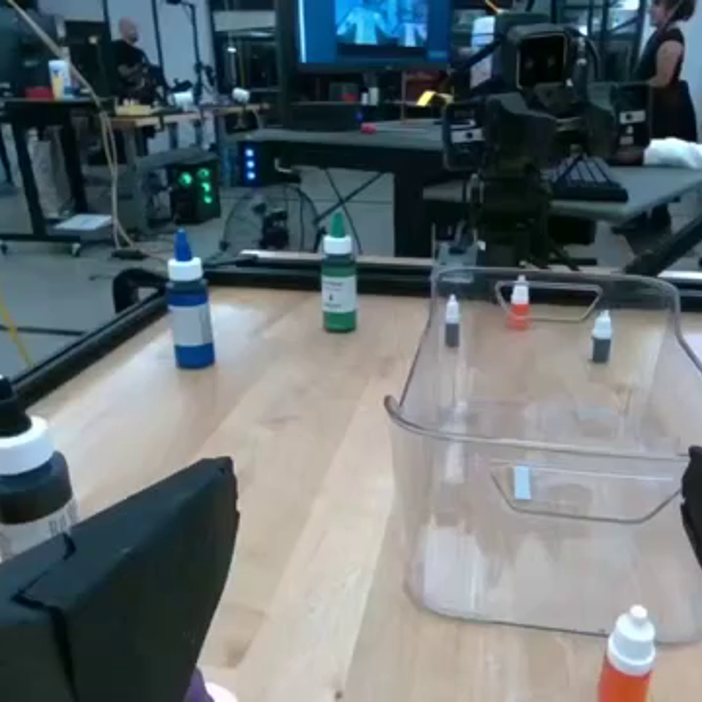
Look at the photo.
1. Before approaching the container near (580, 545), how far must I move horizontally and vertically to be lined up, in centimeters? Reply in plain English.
Approximately 7.0 centimetres to the right and 11.7 centimetres down.
